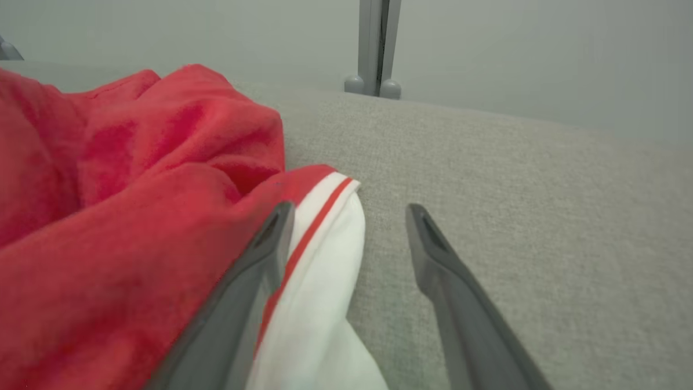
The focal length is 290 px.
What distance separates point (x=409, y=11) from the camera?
Approximately 431 mm.
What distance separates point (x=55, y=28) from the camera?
Approximately 627 mm.
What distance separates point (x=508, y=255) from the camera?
Approximately 142 mm.
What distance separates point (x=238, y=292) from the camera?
Approximately 70 mm.
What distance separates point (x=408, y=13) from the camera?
Approximately 434 mm.
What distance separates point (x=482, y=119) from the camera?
Approximately 251 mm.
